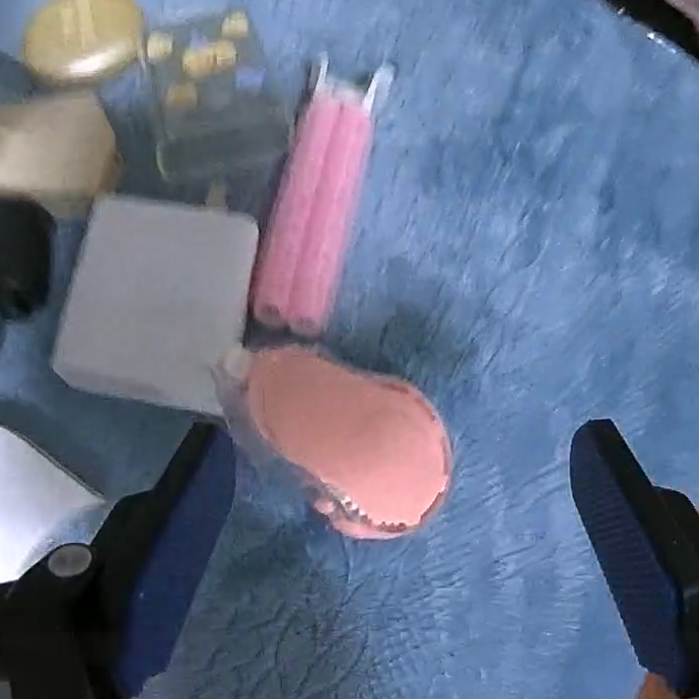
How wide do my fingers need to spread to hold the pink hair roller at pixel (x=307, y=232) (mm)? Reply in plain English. 26 mm
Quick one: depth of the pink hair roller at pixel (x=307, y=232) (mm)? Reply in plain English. 195 mm from the camera.
